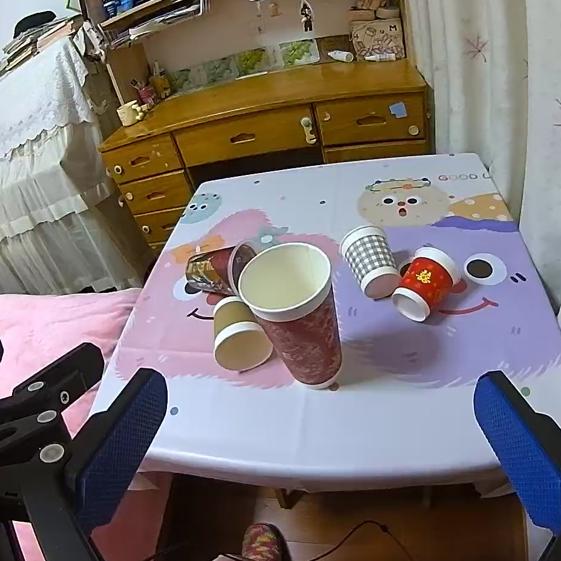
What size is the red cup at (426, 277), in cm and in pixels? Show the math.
True size ≈ 11.4 cm
Edges: (399, 310), (447, 255)
Apparent size = √((447 - 399)² + (310 - 255)²) = 73 px
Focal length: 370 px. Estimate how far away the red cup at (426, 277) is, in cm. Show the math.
Depth = focal length × true size / apparent size = 370 × 11.4 / 73 = 57.8 cm
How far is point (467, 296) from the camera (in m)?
0.58
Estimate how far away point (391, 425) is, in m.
0.45
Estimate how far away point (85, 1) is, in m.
1.09
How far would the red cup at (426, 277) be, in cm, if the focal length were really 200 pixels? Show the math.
Depth = focal length × true size / apparent size = 200 × 11.4 / 73 = 31.2 cm
